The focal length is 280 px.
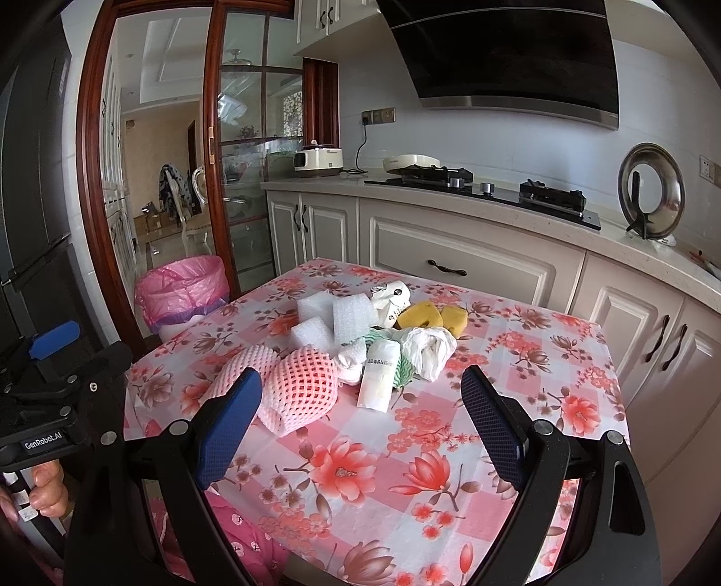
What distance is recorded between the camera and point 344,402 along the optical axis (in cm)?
34.6

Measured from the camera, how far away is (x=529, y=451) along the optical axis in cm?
6.5

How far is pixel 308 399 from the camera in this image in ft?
0.933

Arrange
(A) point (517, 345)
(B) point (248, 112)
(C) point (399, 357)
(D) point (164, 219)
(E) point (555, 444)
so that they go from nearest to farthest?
1. (E) point (555, 444)
2. (C) point (399, 357)
3. (A) point (517, 345)
4. (B) point (248, 112)
5. (D) point (164, 219)

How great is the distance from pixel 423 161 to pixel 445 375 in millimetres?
946

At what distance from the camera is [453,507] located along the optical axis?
0.687 ft

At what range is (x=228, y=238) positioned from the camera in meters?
1.495

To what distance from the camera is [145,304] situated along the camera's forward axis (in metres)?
0.487

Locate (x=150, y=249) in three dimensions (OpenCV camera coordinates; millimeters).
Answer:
(-3202, -727, 3242)

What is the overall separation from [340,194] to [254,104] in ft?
3.312

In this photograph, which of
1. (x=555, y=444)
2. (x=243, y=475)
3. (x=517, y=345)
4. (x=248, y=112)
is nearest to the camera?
(x=555, y=444)

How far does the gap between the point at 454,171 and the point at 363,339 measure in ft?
2.563

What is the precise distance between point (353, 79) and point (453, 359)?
5.794 ft

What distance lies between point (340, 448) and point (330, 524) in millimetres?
95

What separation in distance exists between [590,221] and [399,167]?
78.7cm

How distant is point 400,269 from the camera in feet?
2.986

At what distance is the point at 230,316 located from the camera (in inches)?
21.25

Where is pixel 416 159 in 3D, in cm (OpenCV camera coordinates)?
(21.9, -56.7, 102.6)

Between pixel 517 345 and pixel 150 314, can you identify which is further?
pixel 150 314

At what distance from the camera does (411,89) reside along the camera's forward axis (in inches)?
44.78

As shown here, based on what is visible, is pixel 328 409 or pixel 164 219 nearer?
pixel 328 409

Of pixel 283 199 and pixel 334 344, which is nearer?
pixel 334 344

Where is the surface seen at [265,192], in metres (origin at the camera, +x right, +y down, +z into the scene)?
(-0.554, -0.601, 1.436)
